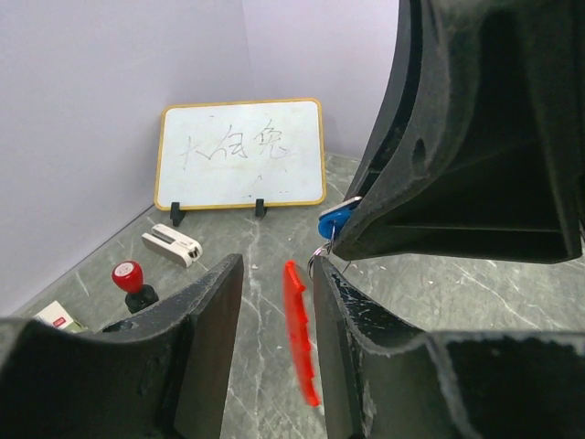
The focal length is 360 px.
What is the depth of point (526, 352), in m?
0.03
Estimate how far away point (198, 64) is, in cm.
69.3
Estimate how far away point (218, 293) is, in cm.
10.2
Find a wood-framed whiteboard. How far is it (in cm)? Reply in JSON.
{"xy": [228, 155], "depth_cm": 64.3}
